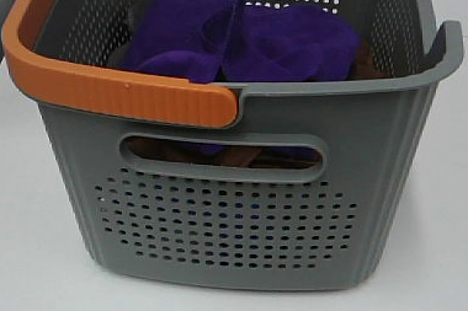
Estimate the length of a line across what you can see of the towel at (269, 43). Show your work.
True size ~ 19.7 cm
Endpoints: (139, 21), (355, 59)
Apparent size = sqrt((355 - 139)**2 + (59 - 21)**2) = 219 px
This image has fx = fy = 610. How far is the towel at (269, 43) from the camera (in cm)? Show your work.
Distance = focal length * true size / apparent size = 610 * 19.7 / 219 = 54.9 cm
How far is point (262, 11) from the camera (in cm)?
60.5
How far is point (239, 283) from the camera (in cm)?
45.3
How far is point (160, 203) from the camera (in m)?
0.40
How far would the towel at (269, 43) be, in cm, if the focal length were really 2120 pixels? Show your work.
Distance = focal length * true size / apparent size = 2120 * 19.7 / 219 = 190.7 cm
